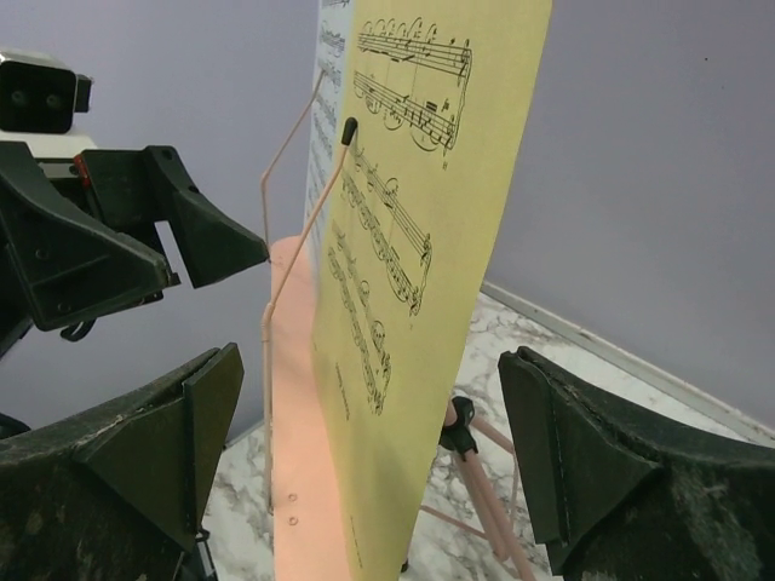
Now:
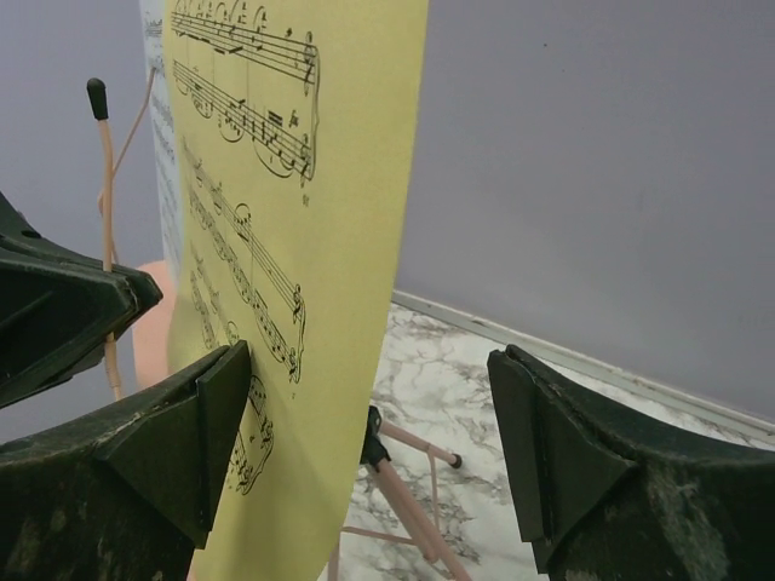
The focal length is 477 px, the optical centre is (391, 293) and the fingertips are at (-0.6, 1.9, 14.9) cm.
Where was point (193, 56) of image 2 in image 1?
[371, 66]
